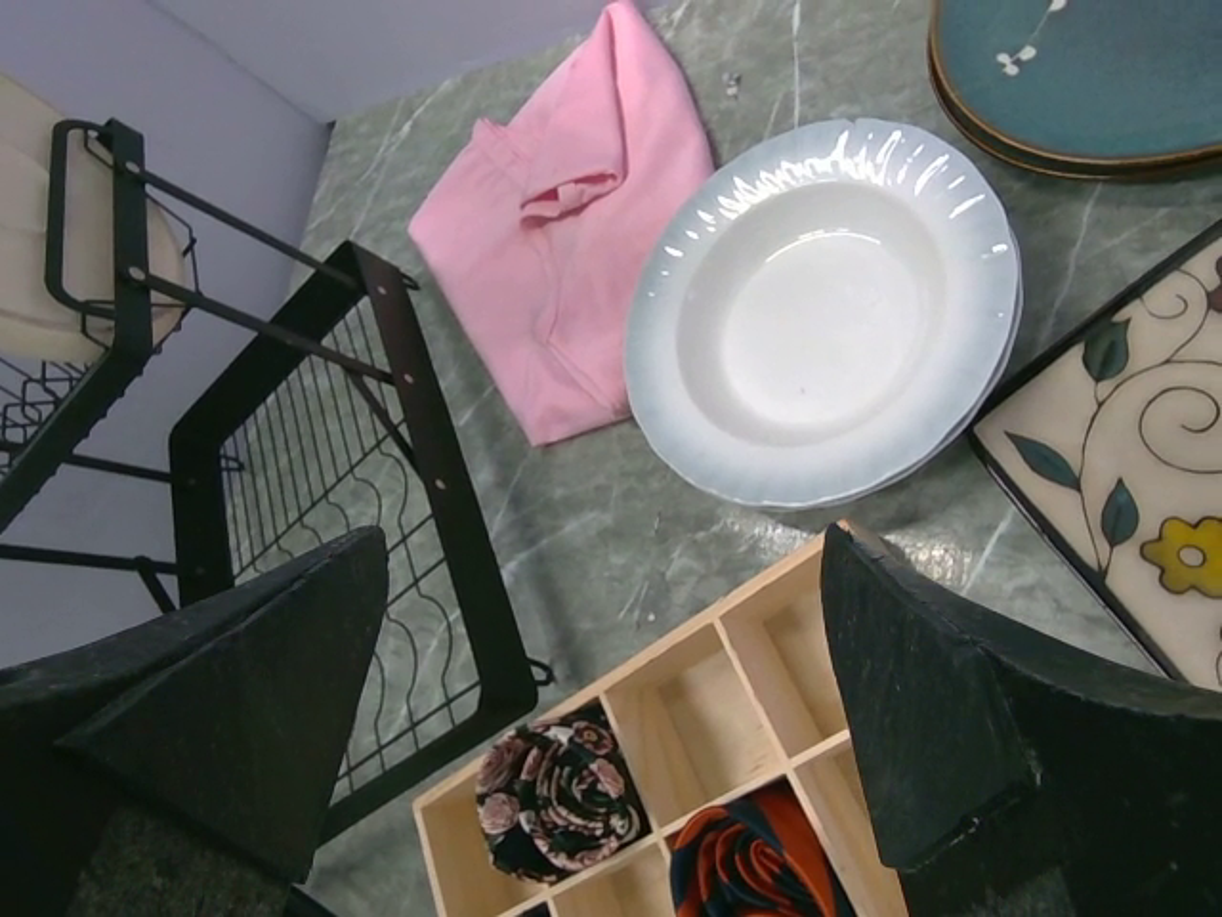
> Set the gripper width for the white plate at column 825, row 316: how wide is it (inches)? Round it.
roughly 8 inches
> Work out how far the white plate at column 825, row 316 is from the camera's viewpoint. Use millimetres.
Roughly 407 millimetres from the viewpoint.
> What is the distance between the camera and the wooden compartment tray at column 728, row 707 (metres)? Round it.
0.40 metres.
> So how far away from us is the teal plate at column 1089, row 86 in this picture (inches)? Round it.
14 inches.
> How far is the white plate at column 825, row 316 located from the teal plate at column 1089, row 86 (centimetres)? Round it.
Roughly 17 centimetres in a straight line.
